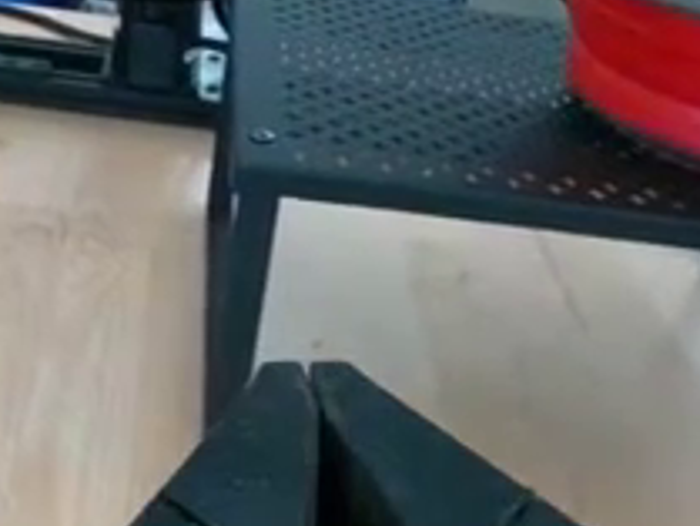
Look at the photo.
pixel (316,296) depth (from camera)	57.1 cm
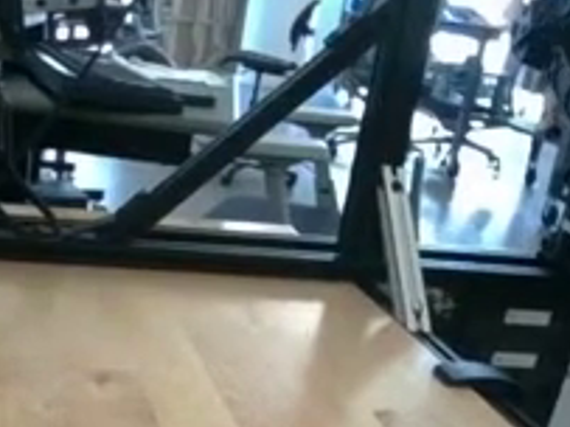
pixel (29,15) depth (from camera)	57.1 cm
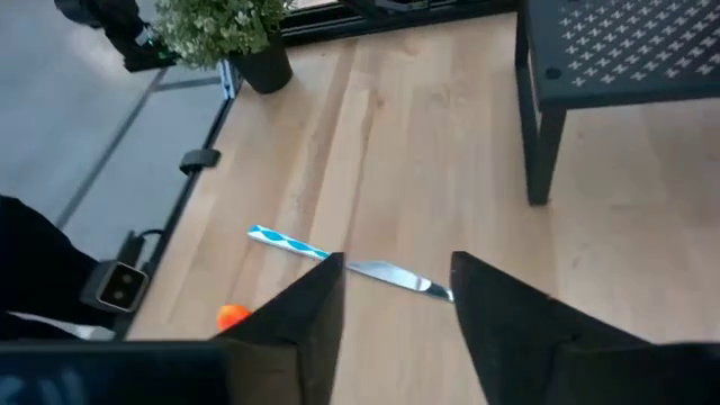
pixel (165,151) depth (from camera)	193.4 cm
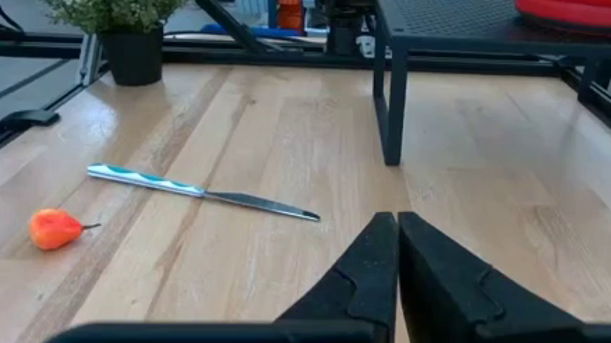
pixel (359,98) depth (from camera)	62.7 cm
